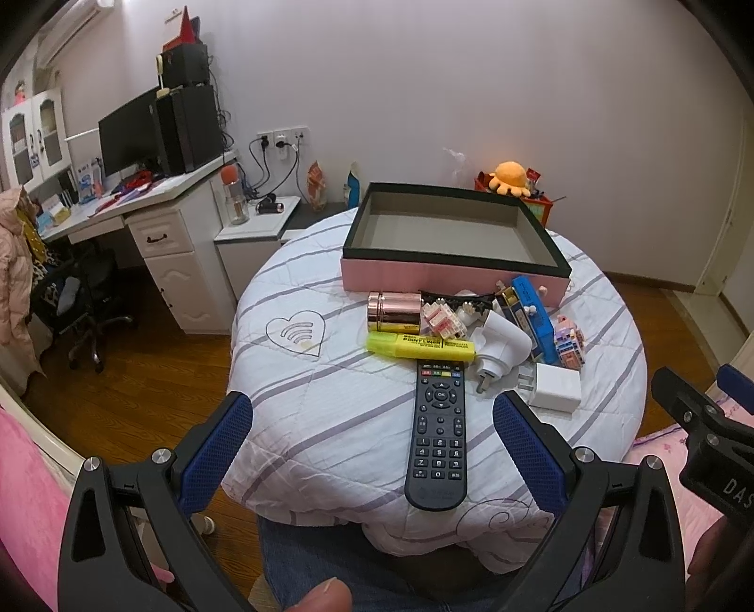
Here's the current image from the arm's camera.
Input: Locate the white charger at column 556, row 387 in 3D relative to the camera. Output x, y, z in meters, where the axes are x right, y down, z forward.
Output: (0.170, 0.071, 0.219)
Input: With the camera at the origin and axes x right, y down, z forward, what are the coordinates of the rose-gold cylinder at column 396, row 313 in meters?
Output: (0.025, 0.003, 0.278)
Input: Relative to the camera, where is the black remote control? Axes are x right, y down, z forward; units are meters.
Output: (0.047, 0.120, 0.178)
